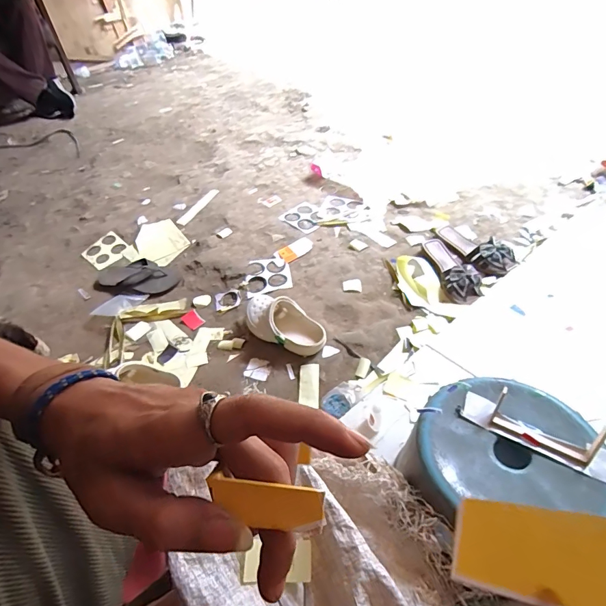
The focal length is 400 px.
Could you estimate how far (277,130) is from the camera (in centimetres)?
184.6

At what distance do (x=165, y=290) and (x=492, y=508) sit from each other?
1.12 meters

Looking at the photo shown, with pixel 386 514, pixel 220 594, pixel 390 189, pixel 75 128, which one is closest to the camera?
pixel 220 594

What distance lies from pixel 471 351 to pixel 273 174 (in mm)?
1032

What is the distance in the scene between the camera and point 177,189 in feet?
5.08

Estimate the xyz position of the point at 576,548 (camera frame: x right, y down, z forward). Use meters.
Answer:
(0.125, 0.112, 0.184)

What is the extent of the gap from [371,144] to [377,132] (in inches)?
4.25

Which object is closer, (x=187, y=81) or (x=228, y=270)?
(x=228, y=270)

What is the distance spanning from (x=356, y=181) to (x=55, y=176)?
126.3cm

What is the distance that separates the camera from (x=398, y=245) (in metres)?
1.23

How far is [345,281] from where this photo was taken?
112.6 cm

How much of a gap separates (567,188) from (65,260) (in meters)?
1.68

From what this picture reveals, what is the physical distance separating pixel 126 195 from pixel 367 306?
1.06 metres

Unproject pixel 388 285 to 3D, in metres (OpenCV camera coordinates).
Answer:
(0.233, -0.047, 1.111)

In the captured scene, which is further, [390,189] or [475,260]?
[390,189]

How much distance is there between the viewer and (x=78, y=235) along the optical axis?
1.40 metres

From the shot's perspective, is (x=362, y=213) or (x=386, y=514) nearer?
(x=386, y=514)

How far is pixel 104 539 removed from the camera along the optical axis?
37.9cm

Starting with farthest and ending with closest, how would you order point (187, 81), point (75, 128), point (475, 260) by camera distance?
1. point (187, 81)
2. point (75, 128)
3. point (475, 260)

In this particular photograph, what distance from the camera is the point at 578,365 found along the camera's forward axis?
79.5 cm

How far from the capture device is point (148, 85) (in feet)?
7.64

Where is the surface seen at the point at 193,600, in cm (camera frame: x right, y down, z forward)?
(-11.7, 31.7, 41.3)

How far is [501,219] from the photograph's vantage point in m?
1.28
